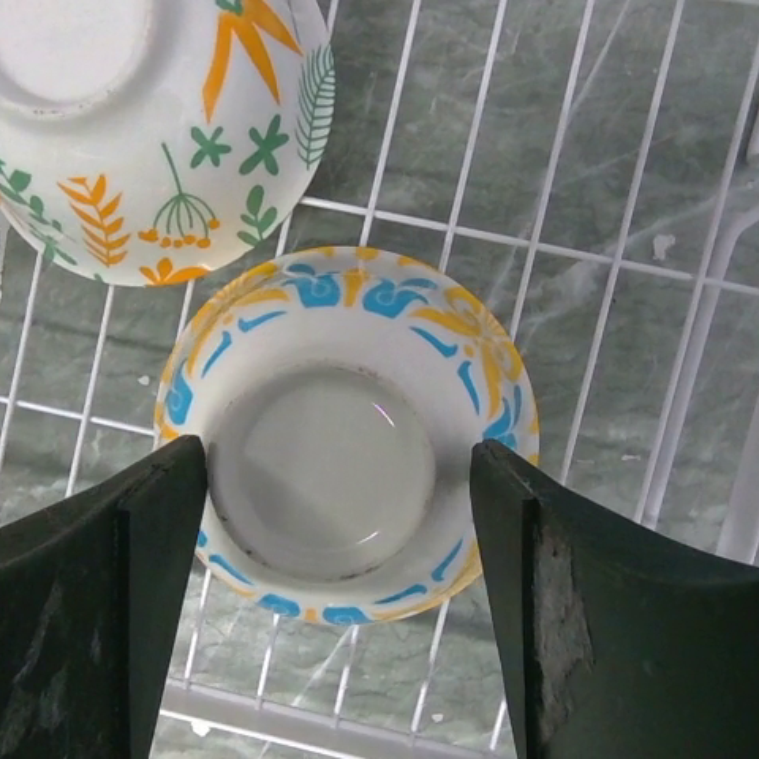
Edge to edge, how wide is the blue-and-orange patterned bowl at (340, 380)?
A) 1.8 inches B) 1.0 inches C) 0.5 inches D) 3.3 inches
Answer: D) 3.3 inches
